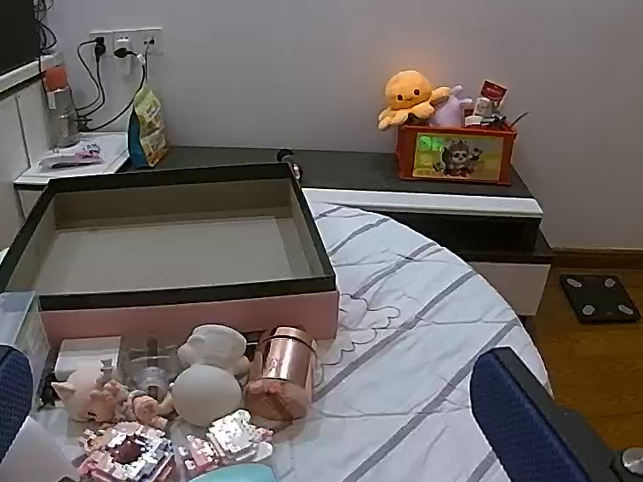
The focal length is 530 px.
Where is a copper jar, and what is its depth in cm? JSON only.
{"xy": [279, 390], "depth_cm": 32.5}
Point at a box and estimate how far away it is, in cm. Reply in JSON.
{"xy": [468, 155], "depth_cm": 134.1}
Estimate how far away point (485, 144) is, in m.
1.320
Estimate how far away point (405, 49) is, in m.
1.461
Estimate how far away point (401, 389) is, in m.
0.349
